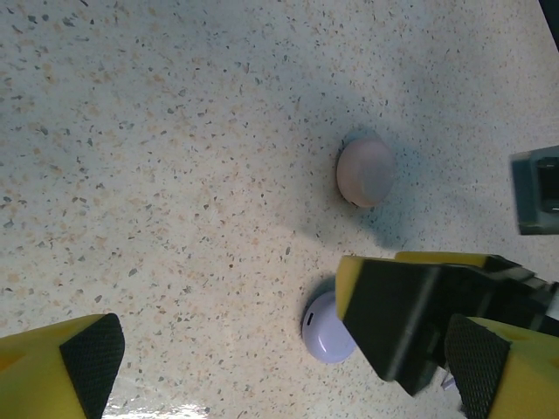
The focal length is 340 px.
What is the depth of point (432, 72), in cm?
29.8
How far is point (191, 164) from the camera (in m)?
0.179
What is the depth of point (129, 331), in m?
0.168
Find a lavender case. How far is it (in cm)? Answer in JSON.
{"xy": [325, 330], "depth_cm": 22.2}
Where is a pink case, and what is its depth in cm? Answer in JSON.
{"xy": [366, 171], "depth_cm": 22.8}
